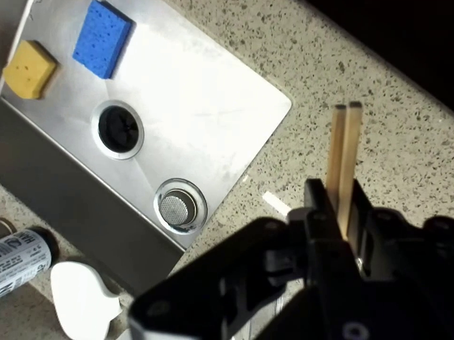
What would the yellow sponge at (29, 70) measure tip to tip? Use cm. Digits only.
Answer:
10.8
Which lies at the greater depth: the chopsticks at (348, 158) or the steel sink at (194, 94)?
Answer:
steel sink
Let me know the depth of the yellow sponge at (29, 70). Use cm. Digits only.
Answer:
64.2
